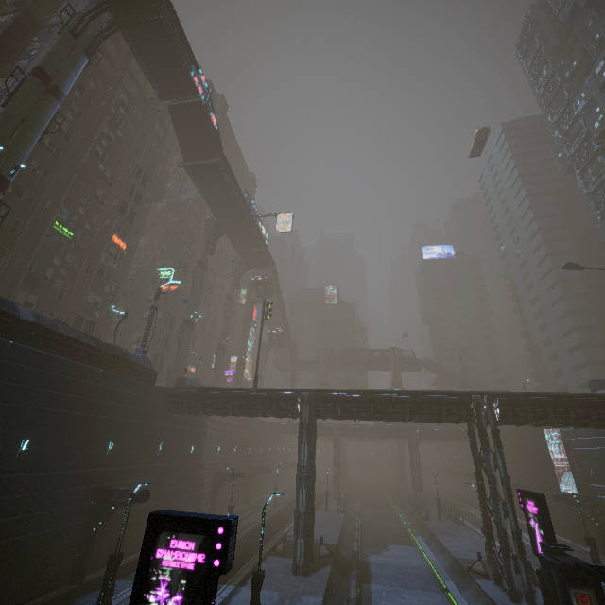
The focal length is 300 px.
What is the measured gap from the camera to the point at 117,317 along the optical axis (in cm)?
4241

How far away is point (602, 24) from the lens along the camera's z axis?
41.9 metres

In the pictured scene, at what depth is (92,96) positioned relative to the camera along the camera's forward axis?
34.2 m

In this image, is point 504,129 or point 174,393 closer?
point 174,393

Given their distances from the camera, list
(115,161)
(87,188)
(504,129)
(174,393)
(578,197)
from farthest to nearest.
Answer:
(504,129) > (578,197) > (115,161) > (87,188) > (174,393)

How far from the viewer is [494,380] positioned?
76500 millimetres

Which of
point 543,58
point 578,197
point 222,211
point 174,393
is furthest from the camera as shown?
point 578,197

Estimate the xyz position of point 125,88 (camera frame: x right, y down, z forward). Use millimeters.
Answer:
(-21680, -26189, 37000)

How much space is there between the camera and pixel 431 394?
24.2 meters

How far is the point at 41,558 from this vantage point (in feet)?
53.7

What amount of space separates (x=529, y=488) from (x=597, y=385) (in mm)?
17315

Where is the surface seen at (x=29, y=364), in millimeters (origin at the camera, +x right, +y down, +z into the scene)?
(-14425, 3275, 16000)

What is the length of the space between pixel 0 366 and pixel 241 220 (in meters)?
35.0

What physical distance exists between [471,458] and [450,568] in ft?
144

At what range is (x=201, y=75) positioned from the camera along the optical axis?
30969mm

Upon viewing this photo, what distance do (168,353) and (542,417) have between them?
44.8m

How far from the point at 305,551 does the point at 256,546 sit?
7418 mm

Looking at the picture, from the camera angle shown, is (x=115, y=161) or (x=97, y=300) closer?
(x=97, y=300)

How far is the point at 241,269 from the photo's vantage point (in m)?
54.8

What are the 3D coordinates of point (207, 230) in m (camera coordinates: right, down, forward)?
(-14.26, -10.85, 45.41)

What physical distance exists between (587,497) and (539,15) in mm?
79355

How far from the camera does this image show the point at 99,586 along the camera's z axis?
17.6 m

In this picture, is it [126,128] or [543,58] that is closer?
[126,128]
